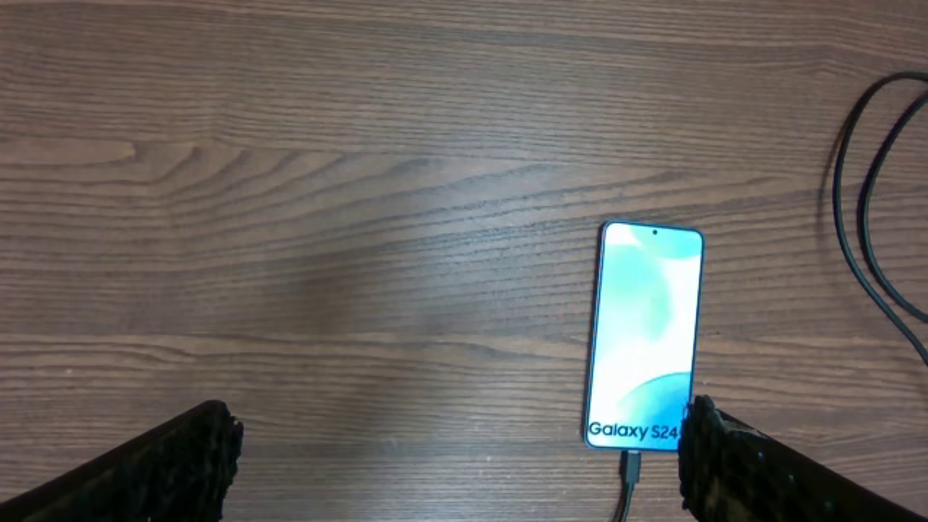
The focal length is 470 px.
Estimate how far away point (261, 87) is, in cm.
31.1
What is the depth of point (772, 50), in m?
0.35
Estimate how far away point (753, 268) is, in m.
0.35
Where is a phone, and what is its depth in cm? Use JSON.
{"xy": [645, 311], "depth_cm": 33.0}
